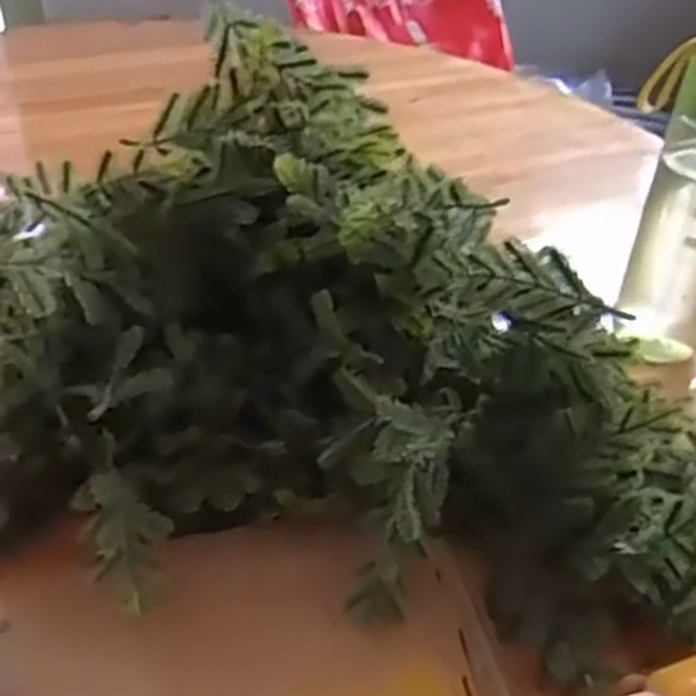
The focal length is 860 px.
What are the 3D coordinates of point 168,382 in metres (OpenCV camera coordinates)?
(-0.097, 0.019, 0.463)

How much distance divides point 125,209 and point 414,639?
0.287m

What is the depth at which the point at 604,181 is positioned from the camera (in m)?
0.857

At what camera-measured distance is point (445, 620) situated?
0.441 metres

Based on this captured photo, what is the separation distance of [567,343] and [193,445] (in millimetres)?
210

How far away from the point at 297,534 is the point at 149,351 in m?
0.128

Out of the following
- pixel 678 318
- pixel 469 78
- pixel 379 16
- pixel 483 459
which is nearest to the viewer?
pixel 483 459

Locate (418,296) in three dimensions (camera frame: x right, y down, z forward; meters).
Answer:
(0.039, -0.028, 0.478)

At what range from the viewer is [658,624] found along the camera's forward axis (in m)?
0.428

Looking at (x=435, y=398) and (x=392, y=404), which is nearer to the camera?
(x=392, y=404)

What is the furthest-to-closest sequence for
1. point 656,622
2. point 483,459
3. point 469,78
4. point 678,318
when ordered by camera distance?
point 469,78
point 678,318
point 483,459
point 656,622

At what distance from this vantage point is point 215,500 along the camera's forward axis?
1.485ft

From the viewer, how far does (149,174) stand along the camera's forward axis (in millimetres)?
494

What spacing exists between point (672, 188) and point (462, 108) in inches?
16.03

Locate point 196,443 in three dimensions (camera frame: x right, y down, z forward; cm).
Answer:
(-8.3, 5.3, 46.5)

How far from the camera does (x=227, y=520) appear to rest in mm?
451

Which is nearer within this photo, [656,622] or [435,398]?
[656,622]

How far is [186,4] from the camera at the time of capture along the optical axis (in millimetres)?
1927

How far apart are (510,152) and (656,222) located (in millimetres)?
303

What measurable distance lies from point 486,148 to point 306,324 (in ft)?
1.428

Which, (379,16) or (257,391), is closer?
(257,391)

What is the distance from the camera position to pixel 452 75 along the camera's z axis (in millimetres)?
1091

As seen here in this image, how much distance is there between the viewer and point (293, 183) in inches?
18.64
